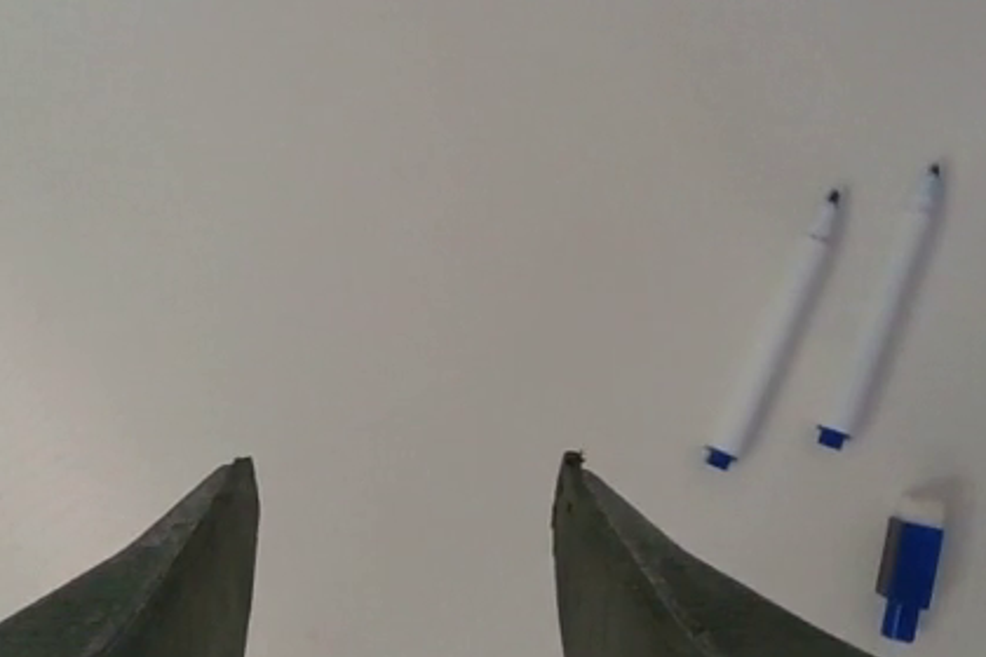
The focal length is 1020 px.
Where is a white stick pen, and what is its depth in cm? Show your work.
Location: (785, 320)
Edges: (719, 467), (842, 193)
Size in the image = sqrt((842 - 719)^2 + (467 - 193)^2) = 300 px
Actual size: about 8.8 cm
Distance = focal length * actual size / size in the image = 1020 * 8.8 / 300 = 29.9 cm
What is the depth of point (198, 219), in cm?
32.3
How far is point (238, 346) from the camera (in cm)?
32.0
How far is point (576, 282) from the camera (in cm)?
30.5
